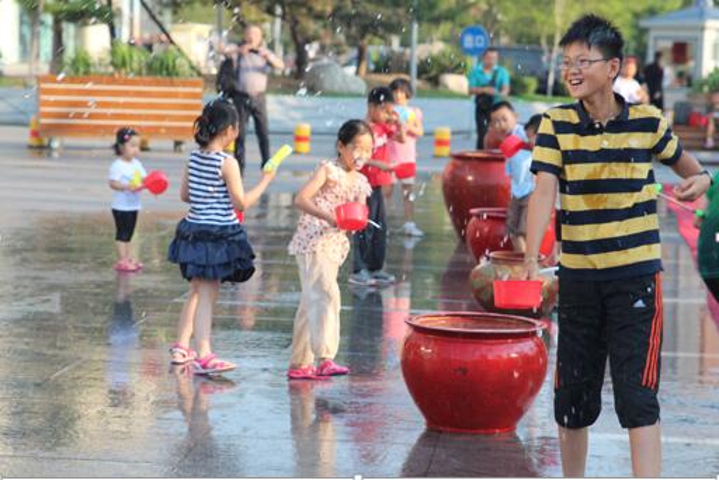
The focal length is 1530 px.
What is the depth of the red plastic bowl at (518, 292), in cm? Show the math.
Endpoints: (493, 295), (542, 294)
Actual span ~ 18.1 cm
Span in the image = sqrt((542 - 493)**2 + (295 - 294)**2) = 49 px
Depth = focal length * actual span / span in the image = 1530 * 18.1 / 49 = 565.2 cm
